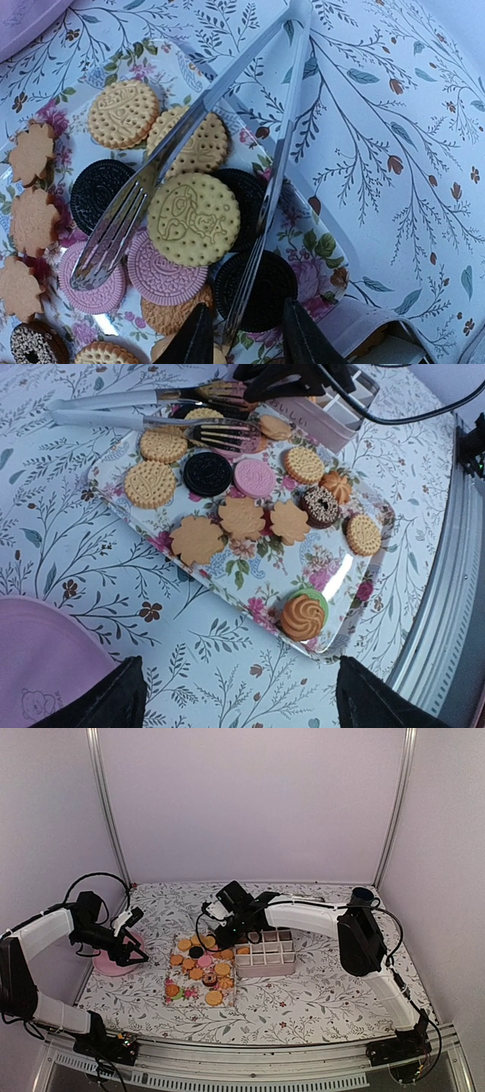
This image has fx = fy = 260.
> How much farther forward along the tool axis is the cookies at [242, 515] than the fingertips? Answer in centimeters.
15.4
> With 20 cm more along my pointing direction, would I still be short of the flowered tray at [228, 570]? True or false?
false
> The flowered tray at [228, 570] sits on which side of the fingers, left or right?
left
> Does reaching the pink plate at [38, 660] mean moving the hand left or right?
left
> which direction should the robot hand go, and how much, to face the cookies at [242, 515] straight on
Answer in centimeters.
0.1 right / 1.0 up
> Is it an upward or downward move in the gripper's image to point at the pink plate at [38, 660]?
down
